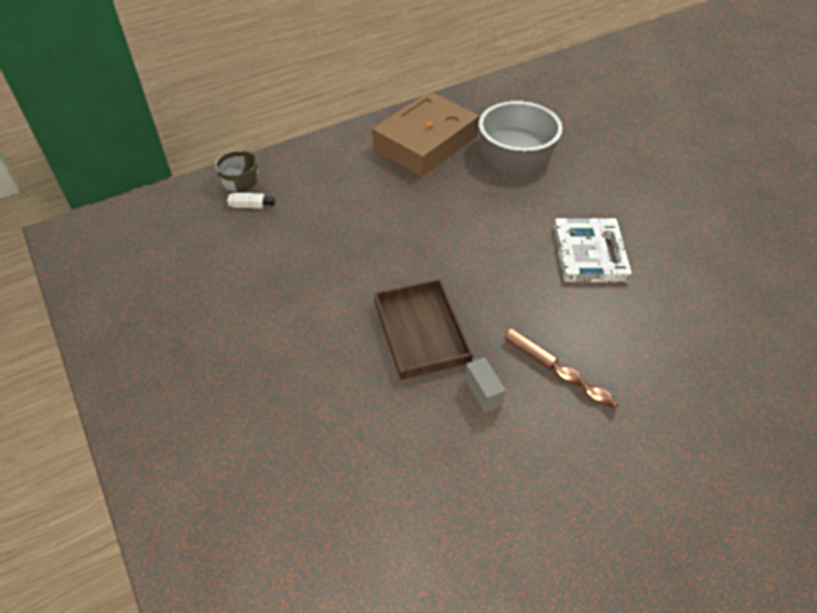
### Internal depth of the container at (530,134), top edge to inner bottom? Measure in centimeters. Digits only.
3.1

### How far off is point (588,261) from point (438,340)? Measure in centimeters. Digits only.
17.8

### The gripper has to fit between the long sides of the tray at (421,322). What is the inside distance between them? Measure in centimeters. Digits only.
6.3

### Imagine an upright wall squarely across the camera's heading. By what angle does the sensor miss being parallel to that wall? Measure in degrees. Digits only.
50

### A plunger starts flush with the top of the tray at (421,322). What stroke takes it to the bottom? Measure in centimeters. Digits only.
1.1

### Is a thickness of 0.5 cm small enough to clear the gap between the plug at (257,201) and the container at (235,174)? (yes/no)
Yes

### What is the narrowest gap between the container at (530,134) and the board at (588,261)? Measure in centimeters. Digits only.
8.7

